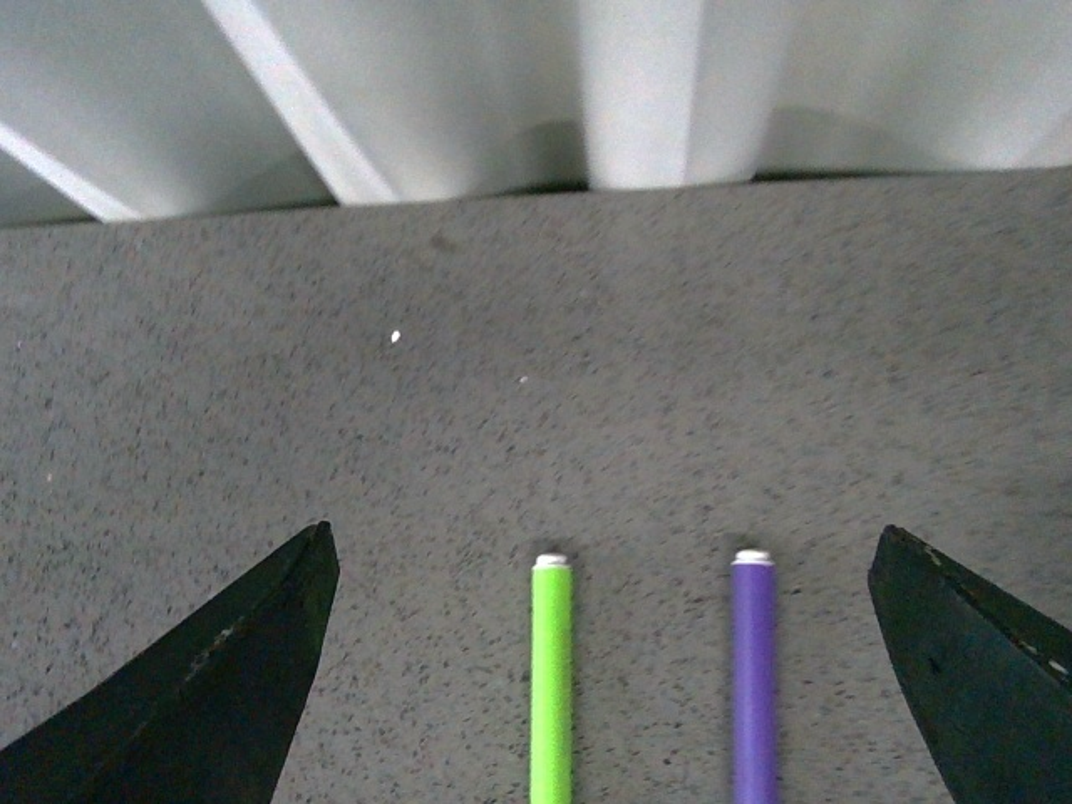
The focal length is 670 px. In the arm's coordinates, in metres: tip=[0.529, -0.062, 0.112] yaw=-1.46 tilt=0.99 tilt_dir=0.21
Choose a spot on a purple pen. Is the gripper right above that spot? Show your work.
Purple pen: pixel (754, 672)
Spot straight below the gripper: (617, 667)
Error right in the image: about 0.051 m
Error up in the image: about -0.003 m
Image right, in the arm's axes = (cos(yaw), sin(yaw)) = (cos(-1.46), sin(-1.46)) = (0.111, -0.994)
Image up, in the arm's axes = (-sin(yaw), cos(yaw)) = (0.994, 0.111)
Move = error right * image right + error up * image up = 0.051 * (0.111, -0.994) + (-0.003) * (0.994, 0.111) = (0.003, -0.051) m
New position = tip + move = (0.529, -0.062) + (0.003, -0.051) = (0.532, -0.113) m
Distance to move = sqrt(0.003^2 + (-0.051)^2) = 0.051 m
Lined up (within 0.02 m)? 0.051 >= 0.02, so no
